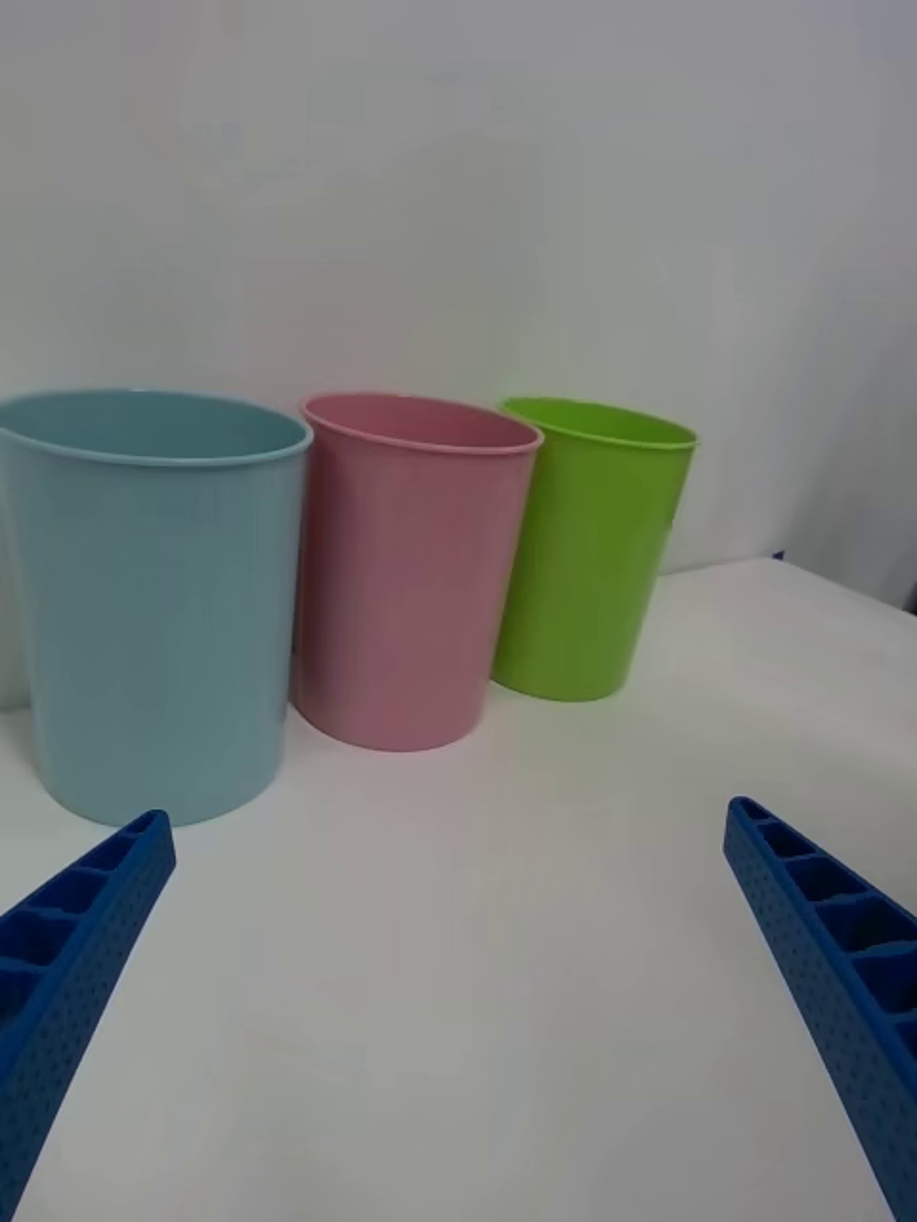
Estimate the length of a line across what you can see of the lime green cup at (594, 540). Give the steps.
Actual span ≈ 26.5 cm
Opposite edges: (590, 700), (599, 402)
Apparent span = √((599 - 590)² + (700 - 402)²) = 298 px
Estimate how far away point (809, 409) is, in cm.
98.7
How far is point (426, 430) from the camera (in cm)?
58.2
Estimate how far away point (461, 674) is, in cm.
53.4
